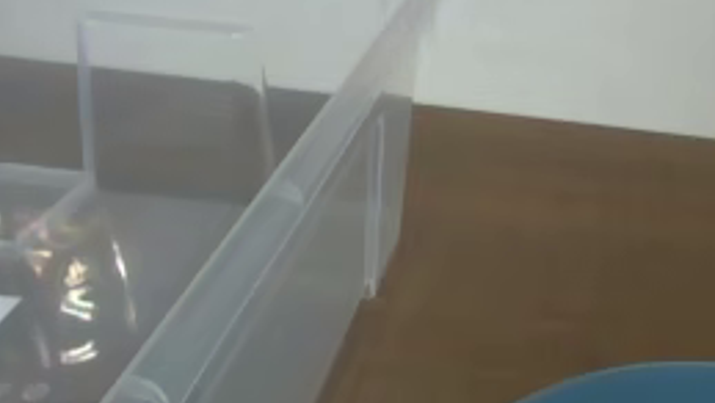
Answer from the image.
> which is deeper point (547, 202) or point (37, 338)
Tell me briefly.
Point (547, 202) is the farther one.
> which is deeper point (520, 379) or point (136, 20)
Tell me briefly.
Point (136, 20) is the farther one.
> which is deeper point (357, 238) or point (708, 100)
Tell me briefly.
Point (708, 100) is the farther one.
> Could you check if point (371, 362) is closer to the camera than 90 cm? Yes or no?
yes
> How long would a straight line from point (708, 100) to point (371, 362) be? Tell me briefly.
Somewhere around 33.7 cm.
